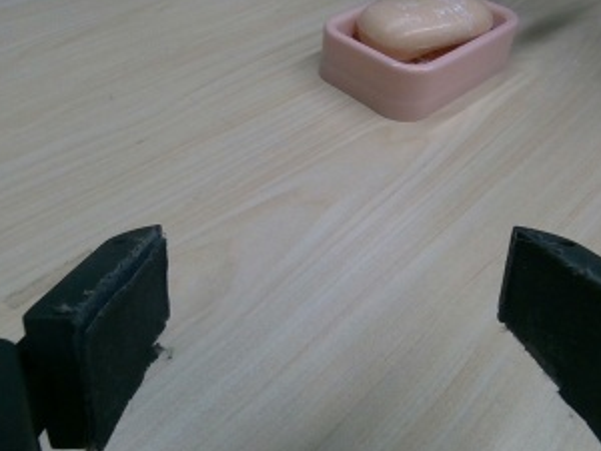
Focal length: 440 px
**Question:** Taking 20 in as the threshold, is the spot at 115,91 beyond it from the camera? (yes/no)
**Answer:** no

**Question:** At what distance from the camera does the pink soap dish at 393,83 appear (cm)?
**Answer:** 25.7 cm.

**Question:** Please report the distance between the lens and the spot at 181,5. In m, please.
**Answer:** I'd say 0.365 m.

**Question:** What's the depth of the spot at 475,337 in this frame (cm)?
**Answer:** 17.9 cm or so.

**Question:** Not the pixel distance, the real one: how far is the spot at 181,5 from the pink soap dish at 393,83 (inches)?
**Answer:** My estimate is 8.5 in.

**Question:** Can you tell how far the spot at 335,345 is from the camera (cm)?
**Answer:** It's 17.5 cm away.

